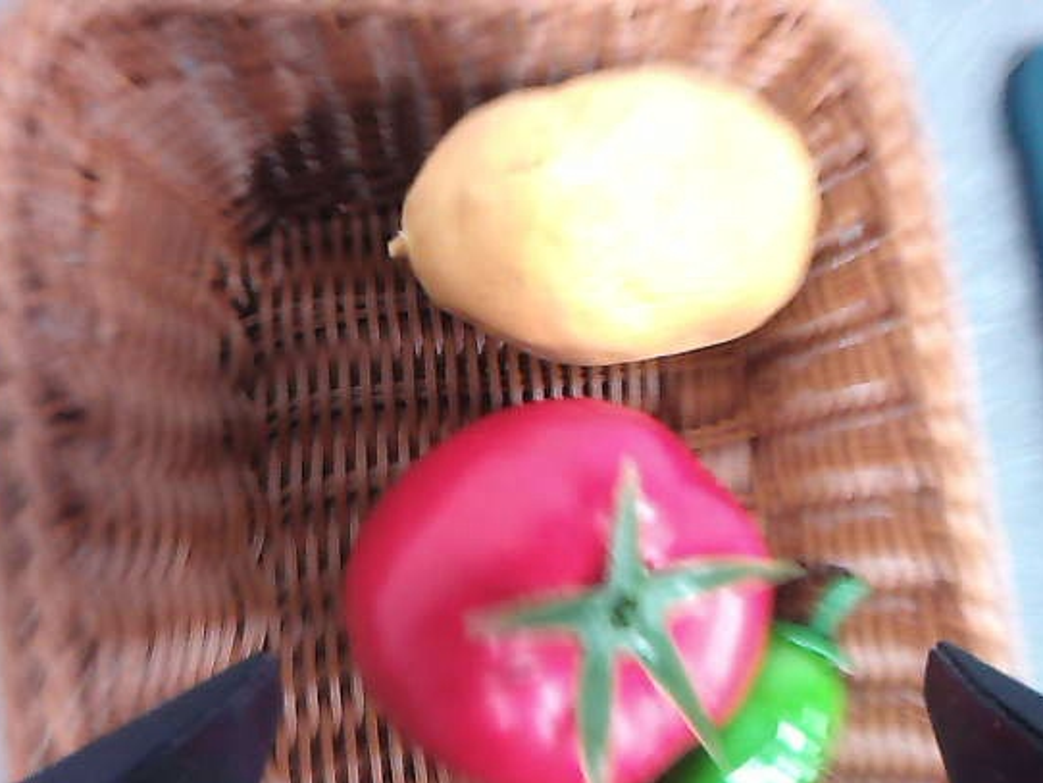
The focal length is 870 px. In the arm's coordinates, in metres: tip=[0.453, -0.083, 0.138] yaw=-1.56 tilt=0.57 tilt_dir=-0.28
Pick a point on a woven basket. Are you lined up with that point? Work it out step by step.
Woven basket: pixel (152, 385)
Going straight down, the gripper lands at: (585, 664)
Gap right in the picture ~ -0.086 m
Gap up in the picture ~ 0.057 m
Picture right, in the arm's axes = (cos(yaw), sin(yaw)) = (cos(-1.56), sin(-1.56)) = (0.011, -1.000)
Picture up, in the arm's axes = (-sin(yaw), cos(yaw)) = (1.000, 0.011)
Move = gap right * picture right + gap up * picture up = -0.086 * (0.011, -1.000) + 0.057 * (1.000, 0.011) = (0.056, 0.087) m
New position = tip + move = (0.453, -0.083) + (0.056, 0.087) = (0.509, 0.004) m
Distance to move = sqrt(0.056**2 + 0.087**2) = 0.103 m
Lined up (within 0.02 m)? 0.103 >= 0.02, so no
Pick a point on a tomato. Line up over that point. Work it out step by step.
Tomato: pixel (545, 599)
Going straight down, the gripper lands at: (585, 664)
Gap right in the picture ~ -0.007 m
Gap up in the picture ~ 0.011 m
Picture right, in the arm's axes = (cos(yaw), sin(yaw)) = (cos(-1.56), sin(-1.56)) = (0.011, -1.000)
Picture up, in the arm's axes = (-sin(yaw), cos(yaw)) = (1.000, 0.011)
Move = gap right * picture right + gap up * picture up = -0.007 * (0.011, -1.000) + 0.011 * (1.000, 0.011) = (0.011, 0.007) m
New position = tip + move = (0.453, -0.083) + (0.011, 0.007) = (0.464, -0.076) m
Distance to move = sqrt(0.011**2 + 0.007**2) = 0.013 m
Lined up to begin with (within 0.02 m)? 0.013 < 0.02, so yes
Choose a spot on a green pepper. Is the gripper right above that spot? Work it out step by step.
Green pepper: pixel (747, 780)
Going straight down, the gripper lands at: (585, 664)
Gap right in the picture ~ 0.043 m
Gap up in the picture ~ -0.027 m
Picture right, in the arm's axes = (cos(yaw), sin(yaw)) = (cos(-1.56), sin(-1.56)) = (0.011, -1.000)
Picture up, in the arm's axes = (-sin(yaw), cos(yaw)) = (1.000, 0.011)
Move = gap right * picture right + gap up * picture up = 0.043 * (0.011, -1.000) + (-0.027) * (1.000, 0.011) = (-0.027, -0.043) m
New position = tip + move = (0.453, -0.083) + (-0.027, -0.043) = (0.426, -0.126) m
Distance to move = sqrt((-0.027)**2 + (-0.043)**2) = 0.051 m
Lined up (within 0.02 m)? 0.051 >= 0.02, so no
